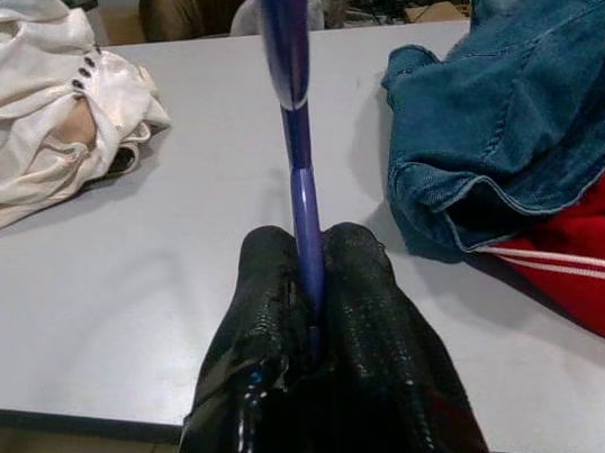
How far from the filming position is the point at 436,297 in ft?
0.787

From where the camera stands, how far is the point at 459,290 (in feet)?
0.794

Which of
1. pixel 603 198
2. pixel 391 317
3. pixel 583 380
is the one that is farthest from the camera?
pixel 603 198

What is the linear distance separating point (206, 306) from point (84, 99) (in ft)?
0.679

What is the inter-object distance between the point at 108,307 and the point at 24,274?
0.070 meters

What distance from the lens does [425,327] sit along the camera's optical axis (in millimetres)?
68

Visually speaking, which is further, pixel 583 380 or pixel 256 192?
pixel 256 192

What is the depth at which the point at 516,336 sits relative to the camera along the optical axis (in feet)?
0.710

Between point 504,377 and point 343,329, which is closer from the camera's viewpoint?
point 343,329

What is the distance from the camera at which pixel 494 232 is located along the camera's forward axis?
0.810 feet

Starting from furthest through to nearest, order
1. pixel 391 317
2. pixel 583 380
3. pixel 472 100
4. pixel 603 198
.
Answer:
pixel 472 100, pixel 603 198, pixel 583 380, pixel 391 317

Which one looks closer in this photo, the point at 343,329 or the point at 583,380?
the point at 343,329

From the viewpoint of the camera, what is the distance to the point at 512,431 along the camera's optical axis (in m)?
0.182

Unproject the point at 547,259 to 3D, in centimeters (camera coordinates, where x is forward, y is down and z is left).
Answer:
(21.5, 1.5, -11.1)

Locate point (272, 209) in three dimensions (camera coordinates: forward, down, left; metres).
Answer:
(0.320, -0.012, 0.021)

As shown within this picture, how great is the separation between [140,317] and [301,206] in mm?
187

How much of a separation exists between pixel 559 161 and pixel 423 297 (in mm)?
107

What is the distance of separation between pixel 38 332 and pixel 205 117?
0.948 feet

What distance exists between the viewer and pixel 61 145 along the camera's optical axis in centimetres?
31.8

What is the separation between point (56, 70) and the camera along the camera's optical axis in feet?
1.130

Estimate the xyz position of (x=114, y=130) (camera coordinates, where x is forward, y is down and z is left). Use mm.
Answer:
(349, -74, 147)

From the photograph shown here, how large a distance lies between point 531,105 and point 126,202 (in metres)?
0.275

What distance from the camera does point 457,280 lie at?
0.248 m
